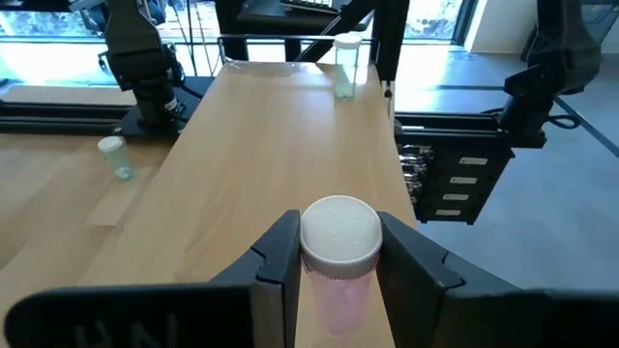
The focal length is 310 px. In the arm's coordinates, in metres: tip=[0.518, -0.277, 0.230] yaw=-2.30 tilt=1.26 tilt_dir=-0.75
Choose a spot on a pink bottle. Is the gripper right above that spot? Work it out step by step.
Pink bottle: at (339, 261)
Where the gripper would land: (341, 231)
Offset right in the image ≈ -0.002 m
Offset up in the image ≈ -0.017 m
Image right, in the arm's axes = (cos(yaw), sin(yaw)) = (cos(-2.30), sin(-2.30)) = (-0.666, -0.746)
Image up, in the arm's axes = (-sin(yaw), cos(yaw)) = (0.746, -0.666)
Move = offset right · image right + offset up · image up = -0.002 · (-0.666, -0.746) + (-0.017) · (0.746, -0.666) = (-0.011, 0.013) m
New position = tip + move = (0.518, -0.277) + (-0.011, 0.013) = (0.507, -0.264) m
Distance to move = √((-0.011)² + 0.013²) = 0.017 m
Lined up (within 0.02 m)? 0.017 < 0.02, so yes
